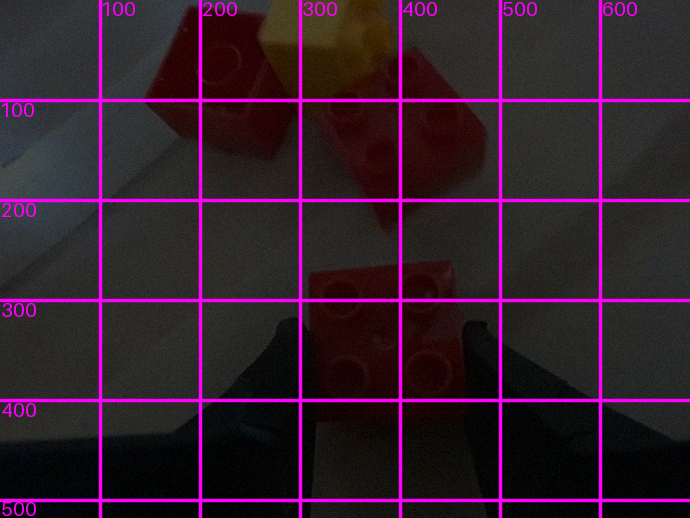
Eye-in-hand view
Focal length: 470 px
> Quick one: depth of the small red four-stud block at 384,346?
Around 0.093 m
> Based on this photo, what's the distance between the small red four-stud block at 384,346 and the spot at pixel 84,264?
Around 0.096 m
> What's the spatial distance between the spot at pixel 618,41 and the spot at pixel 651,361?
Around 0.082 m
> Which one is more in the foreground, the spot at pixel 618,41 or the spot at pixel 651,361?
The spot at pixel 651,361
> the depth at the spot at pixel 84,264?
Around 0.136 m
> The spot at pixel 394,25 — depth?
Around 0.135 m
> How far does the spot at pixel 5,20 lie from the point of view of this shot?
Around 0.171 m
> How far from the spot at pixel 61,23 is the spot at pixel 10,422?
Around 0.133 m
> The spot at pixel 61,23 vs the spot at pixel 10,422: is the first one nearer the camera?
Nope
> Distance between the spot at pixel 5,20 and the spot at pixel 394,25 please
Around 0.144 m
